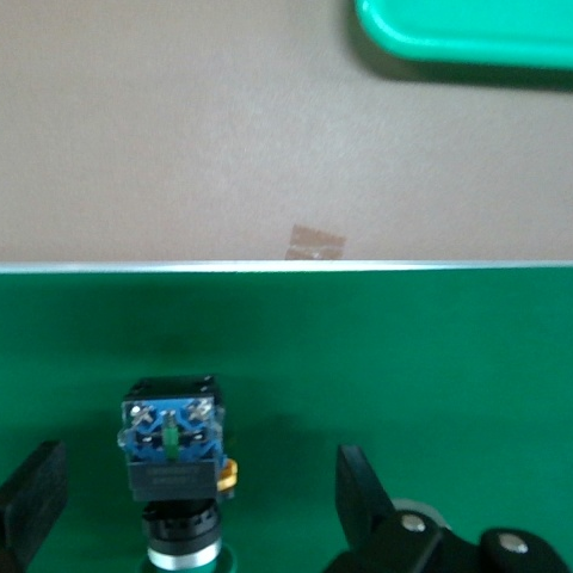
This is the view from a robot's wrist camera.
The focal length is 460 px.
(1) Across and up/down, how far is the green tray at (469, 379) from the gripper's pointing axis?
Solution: right 10.5 cm, up 2.1 cm
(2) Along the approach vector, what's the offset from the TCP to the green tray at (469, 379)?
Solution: 2.3 cm
